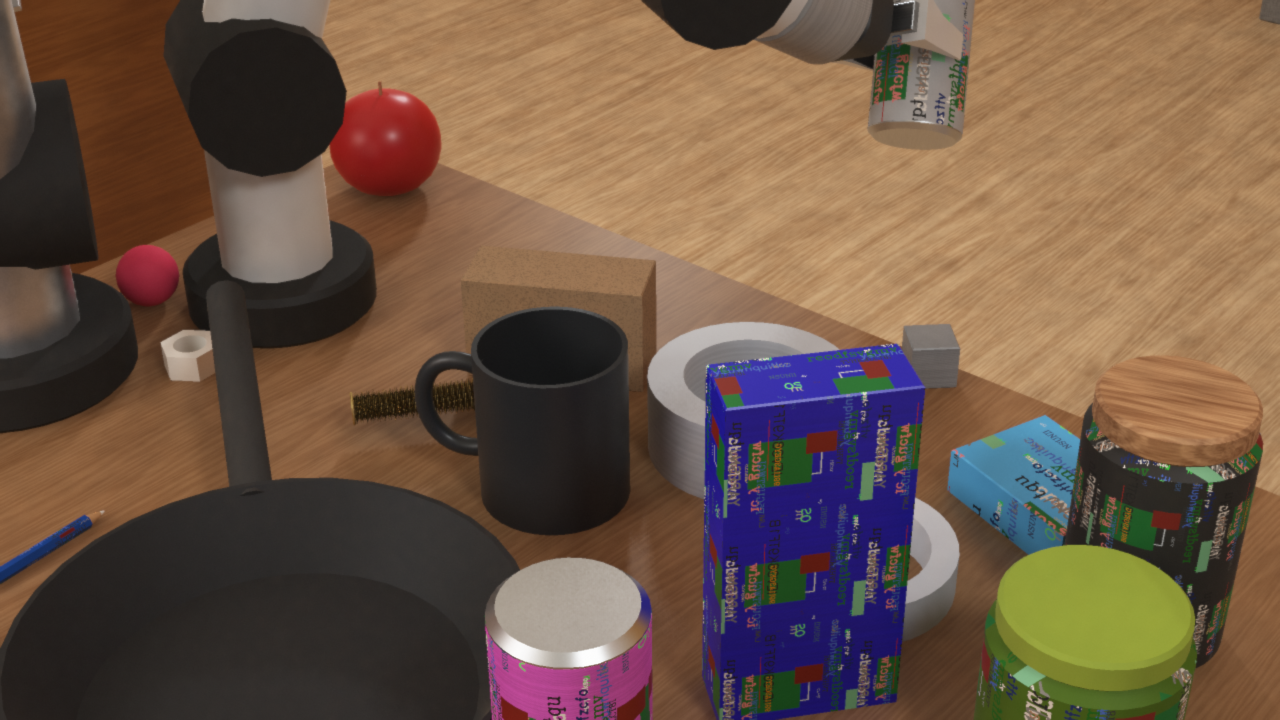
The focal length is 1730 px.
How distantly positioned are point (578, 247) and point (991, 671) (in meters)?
0.546

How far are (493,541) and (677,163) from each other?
221.3 centimetres

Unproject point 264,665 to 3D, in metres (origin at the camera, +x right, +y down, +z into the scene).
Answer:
(-0.180, 0.146, 0.829)

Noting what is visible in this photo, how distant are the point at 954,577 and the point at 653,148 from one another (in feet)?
7.415

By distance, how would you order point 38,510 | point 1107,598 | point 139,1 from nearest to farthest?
point 1107,598, point 38,510, point 139,1

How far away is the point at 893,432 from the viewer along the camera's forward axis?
0.725 meters

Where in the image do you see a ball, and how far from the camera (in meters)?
(147, 275), 1.107 meters

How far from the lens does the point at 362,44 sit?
3.498 meters

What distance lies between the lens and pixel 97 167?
1.379 metres

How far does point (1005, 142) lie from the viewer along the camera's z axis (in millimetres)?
3070

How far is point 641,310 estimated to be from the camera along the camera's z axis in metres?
1.007

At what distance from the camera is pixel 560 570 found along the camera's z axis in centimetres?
70.1

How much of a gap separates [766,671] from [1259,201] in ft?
7.646

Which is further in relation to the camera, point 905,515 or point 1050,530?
point 1050,530

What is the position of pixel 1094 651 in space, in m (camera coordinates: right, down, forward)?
(0.182, 0.117, 0.695)

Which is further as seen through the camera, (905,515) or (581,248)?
(581,248)

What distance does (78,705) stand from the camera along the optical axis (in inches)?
31.72

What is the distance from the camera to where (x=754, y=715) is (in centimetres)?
79.5
